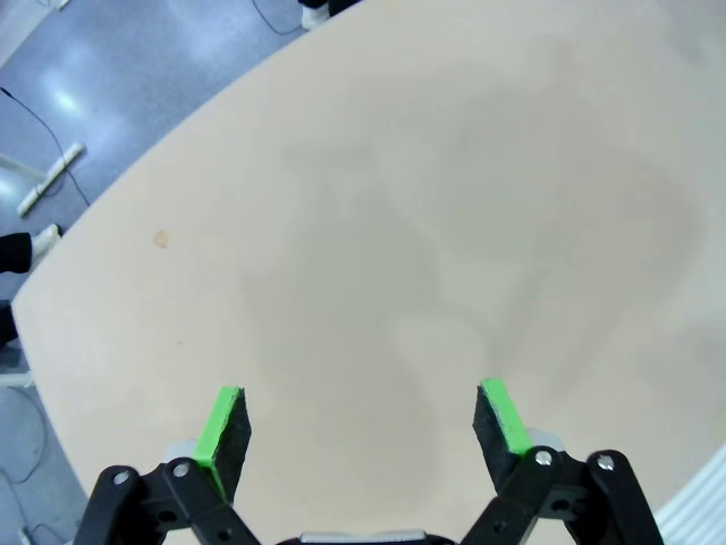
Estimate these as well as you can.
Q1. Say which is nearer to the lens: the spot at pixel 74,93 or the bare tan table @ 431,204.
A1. Looks like the bare tan table @ 431,204.

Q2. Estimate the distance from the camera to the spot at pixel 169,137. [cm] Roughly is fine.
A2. Maybe 39 cm.

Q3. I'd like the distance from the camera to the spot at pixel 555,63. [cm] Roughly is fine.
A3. About 34 cm from the camera.

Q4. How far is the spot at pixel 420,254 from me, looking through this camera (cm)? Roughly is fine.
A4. 34 cm, roughly.

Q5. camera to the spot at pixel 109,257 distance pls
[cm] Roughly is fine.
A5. Close to 38 cm.

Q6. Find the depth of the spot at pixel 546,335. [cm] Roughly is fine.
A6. Somewhere near 31 cm.

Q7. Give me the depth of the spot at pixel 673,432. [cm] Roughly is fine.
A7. The depth is 28 cm.

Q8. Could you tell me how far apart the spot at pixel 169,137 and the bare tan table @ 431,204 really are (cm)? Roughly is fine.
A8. Somewhere around 28 cm.

